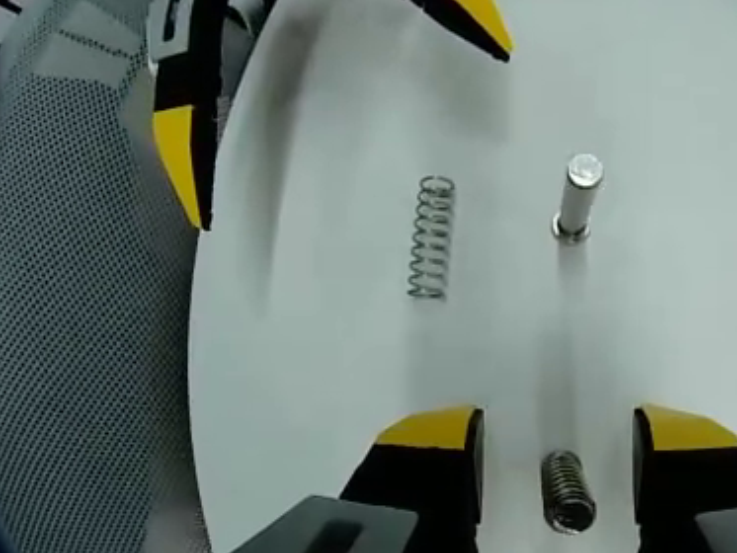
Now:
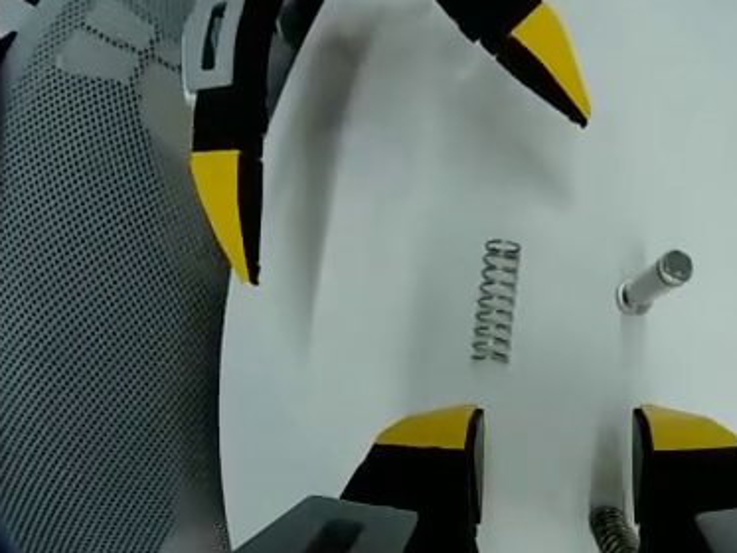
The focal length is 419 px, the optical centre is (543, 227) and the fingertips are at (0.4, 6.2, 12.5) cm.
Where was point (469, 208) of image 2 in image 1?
[413, 159]
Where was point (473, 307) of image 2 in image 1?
[408, 243]
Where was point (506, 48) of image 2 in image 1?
out of view
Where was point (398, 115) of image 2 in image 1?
[348, 81]
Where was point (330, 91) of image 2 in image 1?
[288, 68]
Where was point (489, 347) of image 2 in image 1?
[424, 282]
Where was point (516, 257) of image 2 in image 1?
[451, 195]
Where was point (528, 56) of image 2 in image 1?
[447, 0]
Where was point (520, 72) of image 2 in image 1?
[444, 18]
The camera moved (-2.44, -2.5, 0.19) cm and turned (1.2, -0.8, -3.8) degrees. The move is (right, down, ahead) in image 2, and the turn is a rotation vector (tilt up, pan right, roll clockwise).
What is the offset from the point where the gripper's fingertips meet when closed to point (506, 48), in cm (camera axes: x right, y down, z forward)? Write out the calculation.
In image 1: out of view, so can't triangulate
Estimated depth ≈ 14.3 cm
Right of the camera ≈ -1.4 cm
Down from the camera ≈ -6.6 cm
Offset = (right, down, depth) - fingertips = (-1.4, -6.6, 14.3) - (0.4, 6.2, 12.5) = (-1.8, -12.8, 1.8) cm
Between the fingers? no
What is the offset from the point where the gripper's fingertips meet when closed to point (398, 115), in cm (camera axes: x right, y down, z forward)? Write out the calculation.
In image 1: (348, 81)
Lens distortion: too large to triangulate
Estimated depth ≈ 20.9 cm
Right of the camera ≈ -7.8 cm
Down from the camera ≈ -6.0 cm
Offset = (right, down, depth) - fingertips = (-7.8, -6.0, 20.9) - (0.4, 6.2, 12.5) = (-8.2, -12.2, 8.4) cm
Between the fingers? no
